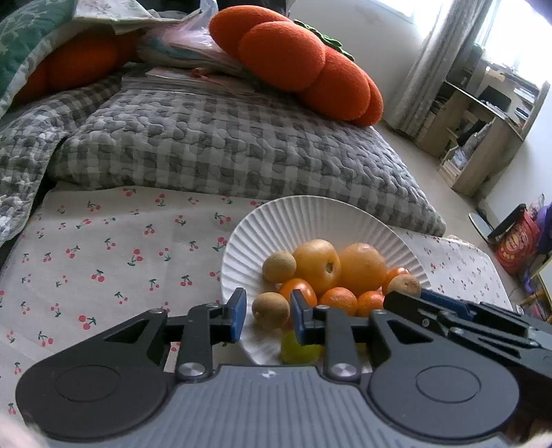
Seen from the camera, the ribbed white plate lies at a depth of 25.5 centimetres.
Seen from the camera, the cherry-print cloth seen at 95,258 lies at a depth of 20.6 centimetres.
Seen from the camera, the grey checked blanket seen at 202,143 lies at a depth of 27.4 centimetres.
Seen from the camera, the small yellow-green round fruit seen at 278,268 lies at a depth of 20.2 centimetres.
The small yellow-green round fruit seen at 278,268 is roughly 2.8 centimetres across.
